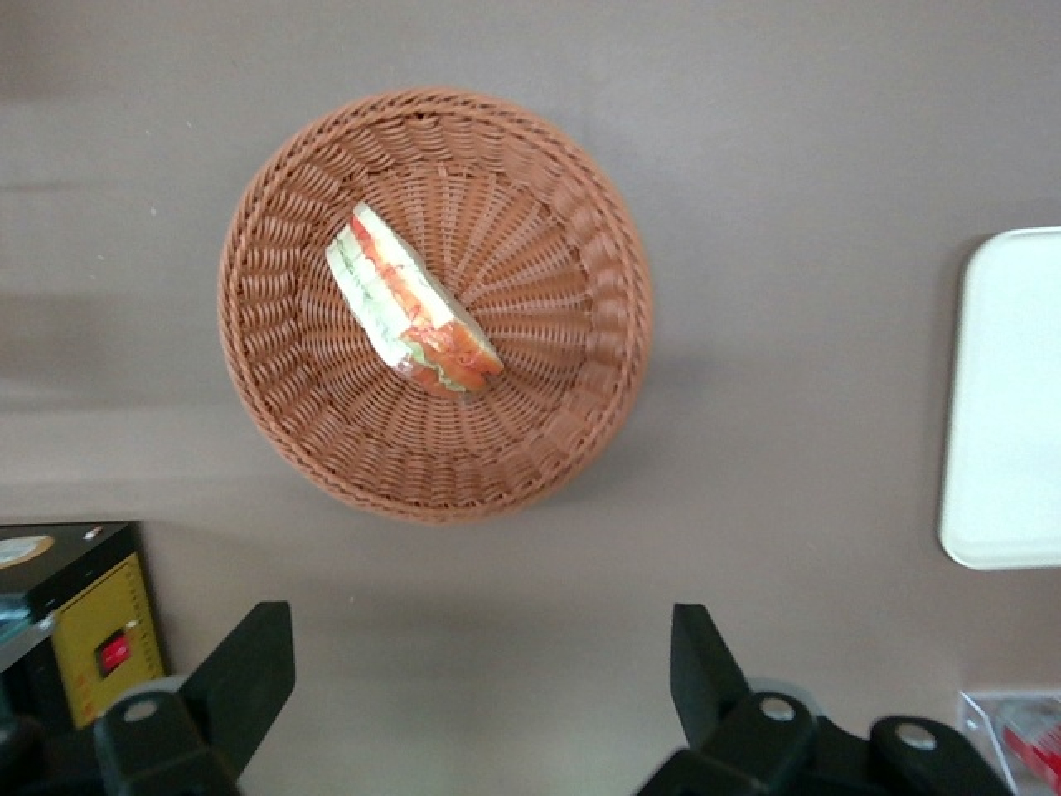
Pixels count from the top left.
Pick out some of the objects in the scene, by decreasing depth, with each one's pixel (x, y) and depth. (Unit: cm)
1. white plastic tray: [1000, 508], 51.2 cm
2. black and yellow box: [78, 622], 46.4 cm
3. brown wicker basket: [516, 221], 45.7 cm
4. wrapped sandwich: [405, 312], 37.4 cm

